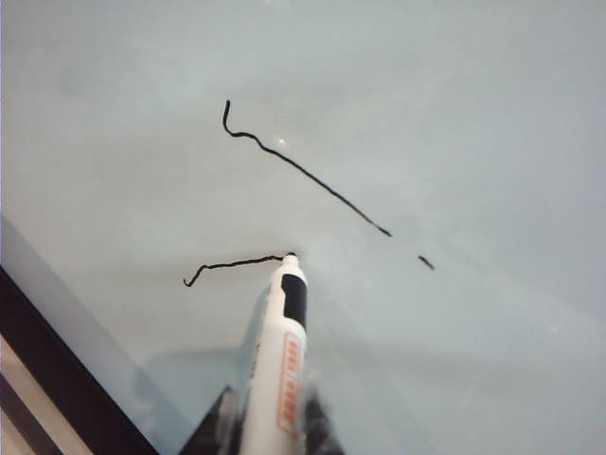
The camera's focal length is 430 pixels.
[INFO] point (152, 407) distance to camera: 330 millimetres
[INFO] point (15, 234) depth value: 375 millimetres
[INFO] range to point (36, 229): 350 millimetres
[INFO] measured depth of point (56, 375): 391 millimetres
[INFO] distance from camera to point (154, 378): 313 millimetres
